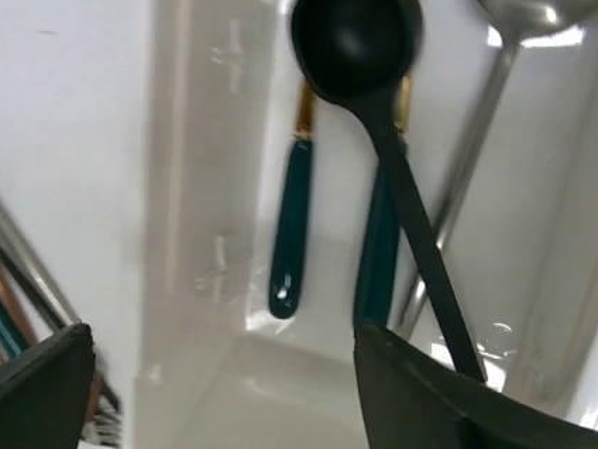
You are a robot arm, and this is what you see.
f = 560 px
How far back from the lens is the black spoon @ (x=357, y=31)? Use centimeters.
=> 20
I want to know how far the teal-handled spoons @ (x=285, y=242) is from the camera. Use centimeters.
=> 25
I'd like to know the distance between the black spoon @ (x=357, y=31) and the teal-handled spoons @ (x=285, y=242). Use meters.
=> 0.09
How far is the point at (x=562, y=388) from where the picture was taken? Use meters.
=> 0.15
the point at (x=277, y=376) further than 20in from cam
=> No.
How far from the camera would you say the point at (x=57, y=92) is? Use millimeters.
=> 281
